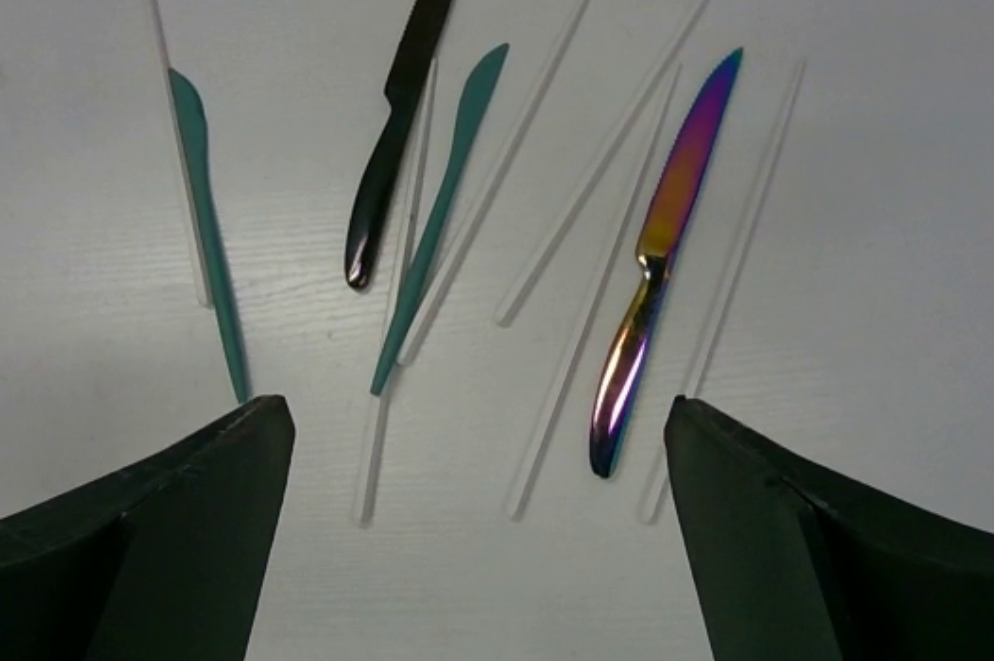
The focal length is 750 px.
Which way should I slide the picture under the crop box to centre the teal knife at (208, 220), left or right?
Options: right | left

right

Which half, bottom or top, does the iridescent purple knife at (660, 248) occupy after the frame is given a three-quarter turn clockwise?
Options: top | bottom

top

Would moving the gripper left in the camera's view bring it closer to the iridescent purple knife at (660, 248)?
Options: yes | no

no

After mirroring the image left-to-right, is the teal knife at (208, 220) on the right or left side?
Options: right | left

right

